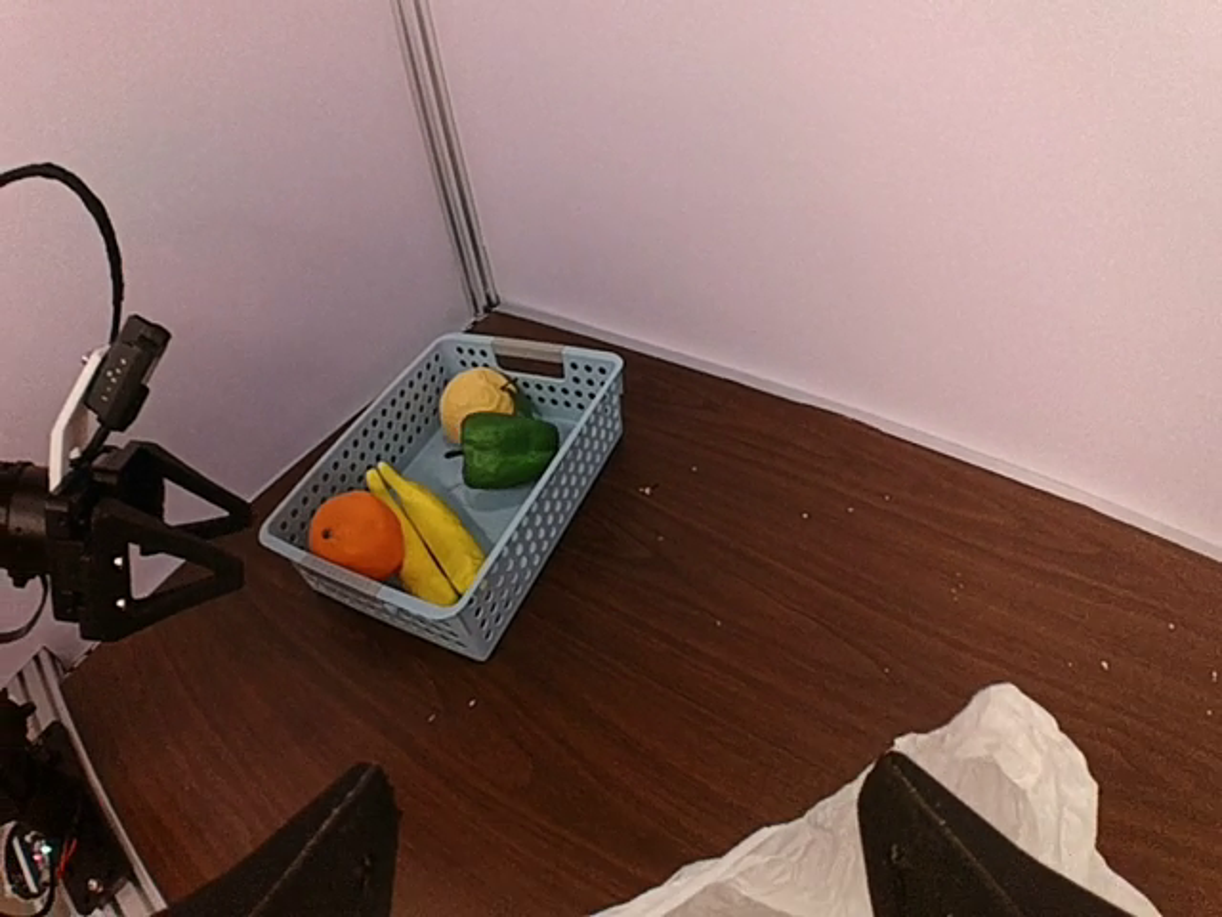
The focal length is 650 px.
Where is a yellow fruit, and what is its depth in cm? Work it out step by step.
Location: (478, 390)
Endpoints: (442, 416), (508, 382)
Apparent size = √((508 - 442)² + (416 - 382)²) = 74 px
True size ≈ 7.1 cm
Distance = focal length × true size / apparent size = 650 × 7.1 / 74 = 62.4 cm
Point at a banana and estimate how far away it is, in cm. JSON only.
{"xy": [422, 577], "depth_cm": 46.7}
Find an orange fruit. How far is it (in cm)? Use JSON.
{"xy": [354, 530], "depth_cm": 45.3}
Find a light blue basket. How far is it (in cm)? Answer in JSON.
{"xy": [520, 524], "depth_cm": 45.5}
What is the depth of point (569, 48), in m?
0.56
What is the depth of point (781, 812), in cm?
35.2
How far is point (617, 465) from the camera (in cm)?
59.7
